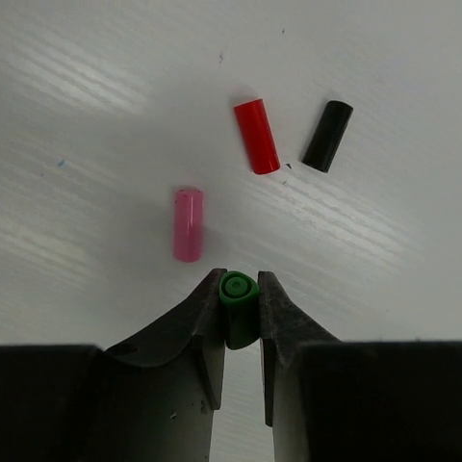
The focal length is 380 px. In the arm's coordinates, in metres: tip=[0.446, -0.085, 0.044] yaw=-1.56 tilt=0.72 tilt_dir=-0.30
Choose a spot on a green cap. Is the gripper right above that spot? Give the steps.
Green cap: at (238, 295)
Where the gripper would land: (230, 259)
Offset right in the picture ≈ -0.009 m, after correcting for the viewing angle (in raw pixels, the point is right of the landing spot)
Offset up in the picture ≈ 0.006 m, after correcting for the viewing angle (in raw pixels, the point is below the landing spot)
Picture right, in the arm's axes = (cos(yaw), sin(yaw)) = (cos(-1.56), sin(-1.56)) = (0.011, -1.000)
Picture up, in the arm's axes = (-sin(yaw), cos(yaw)) = (1.000, 0.011)
Move = offset right × picture right + offset up × picture up = -0.009 × (0.011, -1.000) + 0.006 × (1.000, 0.011) = (0.006, 0.009) m
Goal = tip + move = (0.446, -0.085) + (0.006, 0.009) = (0.452, -0.076) m
Distance to move = √(0.006² + 0.009²) = 0.011 m
Lined up (within 0.02 m)? 0.011 < 0.02, so yes
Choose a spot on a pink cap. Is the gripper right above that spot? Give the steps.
Pink cap: at (188, 224)
Where the gripper would land: (230, 259)
Offset right in the picture ≈ -0.019 m
Offset up in the picture ≈ 0.018 m
Picture right, in the arm's axes = (cos(yaw), sin(yaw)) = (cos(-1.56), sin(-1.56)) = (0.011, -1.000)
Picture up, in the arm's axes = (-sin(yaw), cos(yaw)) = (1.000, 0.011)
Move = offset right × picture right + offset up × picture up = -0.019 × (0.011, -1.000) + 0.018 × (1.000, 0.011) = (0.018, 0.019) m
Goal = tip + move = (0.446, -0.085) + (0.018, 0.019) = (0.464, -0.066) m
Distance to move = √(0.018² + 0.019²) = 0.026 m
Lined up (within 0.02 m)? 0.026 ≥ 0.02, so no
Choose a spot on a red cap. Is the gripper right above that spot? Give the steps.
Red cap: at (257, 136)
Where the gripper would land: (230, 259)
Offset right in the picture ≈ 0.012 m
Offset up in the picture ≈ 0.055 m
Picture right, in the arm's axes = (cos(yaw), sin(yaw)) = (cos(-1.56), sin(-1.56)) = (0.011, -1.000)
Picture up, in the arm's axes = (-sin(yaw), cos(yaw)) = (1.000, 0.011)
Move = offset right × picture right + offset up × picture up = 0.012 × (0.011, -1.000) + 0.055 × (1.000, 0.011) = (0.055, -0.011) m
Goal = tip + move = (0.446, -0.085) + (0.055, -0.011) = (0.501, -0.096) m
Distance to move = √(0.055² + (-0.011)²) = 0.056 m
Lined up (within 0.02 m)? 0.056 ≥ 0.02, so no
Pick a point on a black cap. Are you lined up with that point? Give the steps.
Black cap: at (327, 136)
Where the gripper would land: (230, 259)
Offset right in the picture ≈ 0.044 m
Offset up in the picture ≈ 0.056 m
Picture right, in the arm's axes = (cos(yaw), sin(yaw)) = (cos(-1.56), sin(-1.56)) = (0.011, -1.000)
Picture up, in the arm's axes = (-sin(yaw), cos(yaw)) = (1.000, 0.011)
Move = offset right × picture right + offset up × picture up = 0.044 × (0.011, -1.000) + 0.056 × (1.000, 0.011) = (0.056, -0.043) m
Goal = tip + move = (0.446, -0.085) + (0.056, -0.043) = (0.502, -0.128) m
Distance to move = √(0.056² + (-0.043)²) = 0.071 m
Lined up (within 0.02 m)? 0.071 ≥ 0.02, so no
